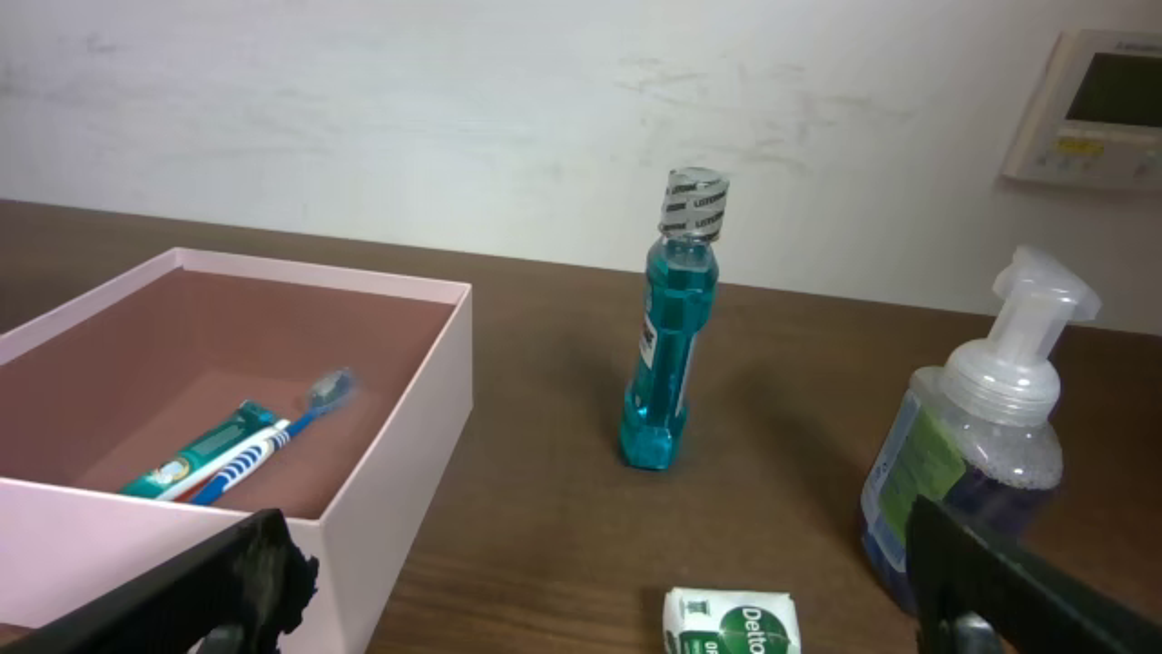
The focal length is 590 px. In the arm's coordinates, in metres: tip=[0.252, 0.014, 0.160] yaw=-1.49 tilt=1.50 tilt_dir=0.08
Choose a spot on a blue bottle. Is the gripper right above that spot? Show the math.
Blue bottle: pixel (679, 262)
Going straight down, the gripper lands: below the picture
Error right in the picture ~ 0.054 m
Error up in the picture ~ 0.212 m
Picture right, in the arm's axes = (cos(yaw), sin(yaw)) = (cos(-1.49), sin(-1.49)) = (0.081, -0.997)
Picture up, in the arm's axes = (-sin(yaw), cos(yaw)) = (0.997, 0.081)
Move = error right * picture right + error up * picture up = 0.054 * (0.081, -0.997) + 0.212 * (0.997, 0.081) = (0.216, -0.037) m
Target = tip + move = (0.252, 0.014) + (0.216, -0.037) = (0.468, -0.023) m
Distance to move = sqrt(0.216**2 + (-0.037)**2) = 0.219 m
Lined up (within 0.02 m)? 0.219 >= 0.02, so no
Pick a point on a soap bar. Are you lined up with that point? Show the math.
Soap bar: pixel (716, 620)
Going straight down, the gripper lands: below the picture
Error right in the picture ~ 0.069 m
Error up in the picture ~ 0.089 m
Picture right, in the arm's axes = (cos(yaw), sin(yaw)) = (cos(-1.49), sin(-1.49)) = (0.081, -0.997)
Picture up, in the arm's axes = (-sin(yaw), cos(yaw)) = (0.997, 0.081)
Move = error right * picture right + error up * picture up = 0.069 * (0.081, -0.997) + 0.089 * (0.997, 0.081) = (0.094, -0.062) m
Target = tip + move = (0.252, 0.014) + (0.094, -0.062) = (0.346, -0.048) m
Distance to move = sqrt(0.094**2 + (-0.062)**2) = 0.113 m
Lined up (within 0.02 m)? 0.113 >= 0.02, so no
